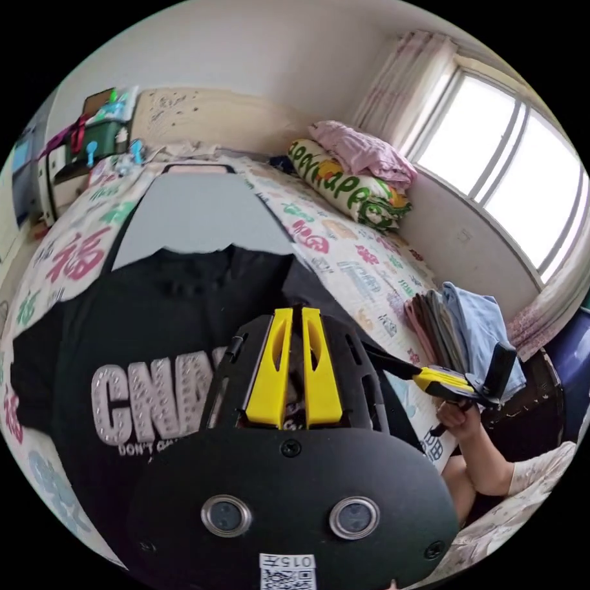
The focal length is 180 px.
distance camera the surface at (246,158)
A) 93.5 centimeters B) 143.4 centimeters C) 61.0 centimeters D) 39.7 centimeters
B)

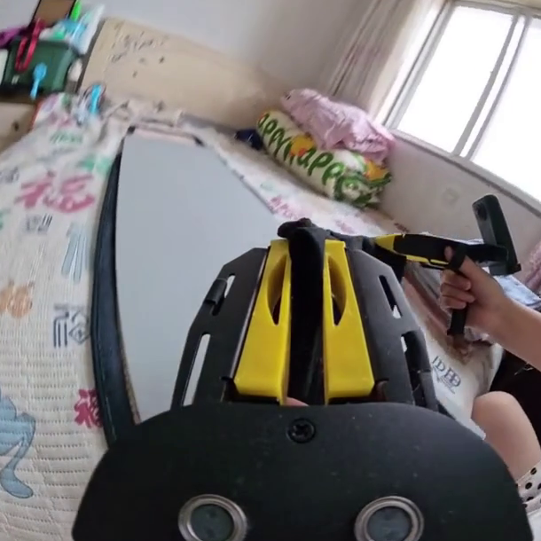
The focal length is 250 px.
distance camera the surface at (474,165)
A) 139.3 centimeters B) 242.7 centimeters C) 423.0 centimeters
A)

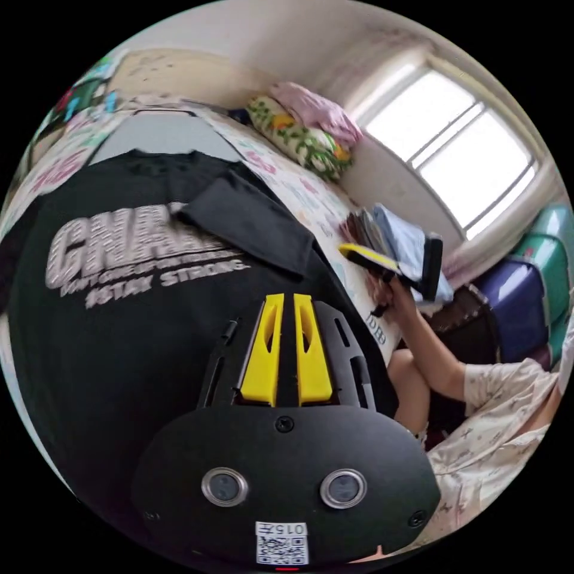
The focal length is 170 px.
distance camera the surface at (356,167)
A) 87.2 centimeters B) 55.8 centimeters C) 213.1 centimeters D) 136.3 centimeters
D)

